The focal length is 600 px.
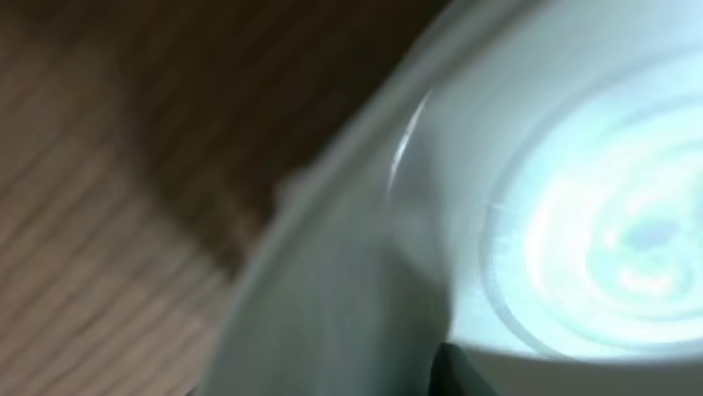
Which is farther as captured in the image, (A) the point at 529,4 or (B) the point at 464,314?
(B) the point at 464,314

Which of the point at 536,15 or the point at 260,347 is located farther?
the point at 260,347

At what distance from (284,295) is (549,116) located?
47 millimetres

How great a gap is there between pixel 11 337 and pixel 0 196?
0.099 ft

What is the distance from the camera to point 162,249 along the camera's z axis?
92mm

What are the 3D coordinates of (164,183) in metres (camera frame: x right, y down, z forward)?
(-0.027, -0.002, 0.085)

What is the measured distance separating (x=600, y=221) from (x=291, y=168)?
44mm

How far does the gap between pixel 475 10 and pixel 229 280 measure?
55mm

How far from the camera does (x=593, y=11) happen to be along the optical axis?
0.223ft

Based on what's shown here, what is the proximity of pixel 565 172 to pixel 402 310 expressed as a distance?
0.105 ft

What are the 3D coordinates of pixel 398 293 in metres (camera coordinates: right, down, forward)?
(0.007, 0.014, 0.091)

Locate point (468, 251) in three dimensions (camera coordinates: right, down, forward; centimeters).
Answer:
(1.7, 0.8, 8.7)

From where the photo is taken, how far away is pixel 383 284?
0.090m

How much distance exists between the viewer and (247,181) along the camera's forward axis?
0.277ft

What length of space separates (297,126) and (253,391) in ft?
0.166

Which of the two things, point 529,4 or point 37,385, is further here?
point 37,385

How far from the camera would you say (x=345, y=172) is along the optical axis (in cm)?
8.1

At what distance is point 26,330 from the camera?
0.102 m

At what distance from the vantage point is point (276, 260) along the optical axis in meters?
0.091

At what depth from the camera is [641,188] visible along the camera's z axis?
8.1 cm

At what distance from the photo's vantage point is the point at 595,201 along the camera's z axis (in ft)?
0.269
